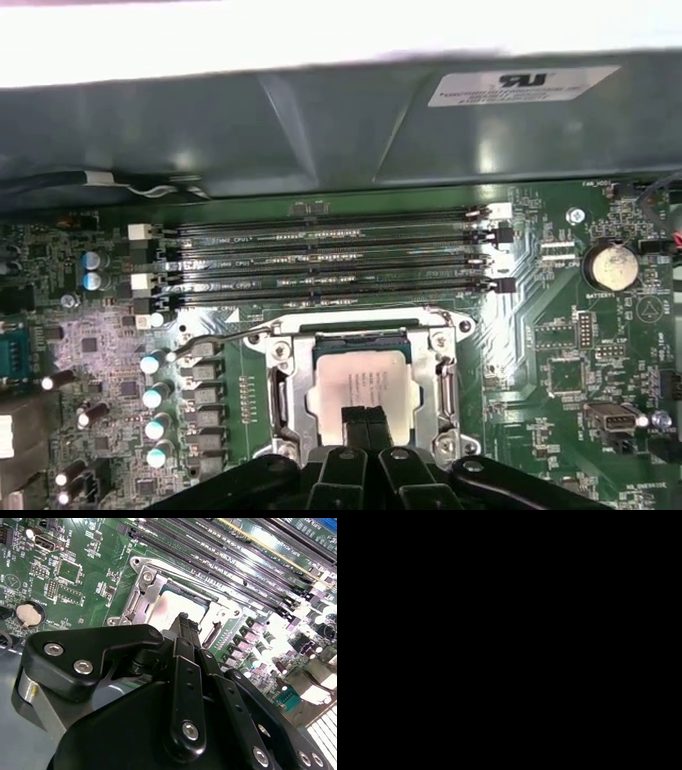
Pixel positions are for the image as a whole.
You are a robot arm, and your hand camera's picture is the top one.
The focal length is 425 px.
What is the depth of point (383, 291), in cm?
18.7
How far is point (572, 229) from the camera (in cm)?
18.8
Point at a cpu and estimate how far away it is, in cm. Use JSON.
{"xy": [362, 374], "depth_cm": 18.1}
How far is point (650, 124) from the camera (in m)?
0.110
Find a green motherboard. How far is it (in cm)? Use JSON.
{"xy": [555, 360], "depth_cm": 19.0}
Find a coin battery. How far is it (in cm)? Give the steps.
Pixel: (608, 265)
Endpoints: (588, 249), (634, 285)
Span in pixels = sqrt((634 - 588)**2 + (285 - 249)**2) = 58 px
True span ~ 2.4 cm
Distance = focal length * true span / span in pixels = 425 * 2.4 / 58 = 17.6 cm
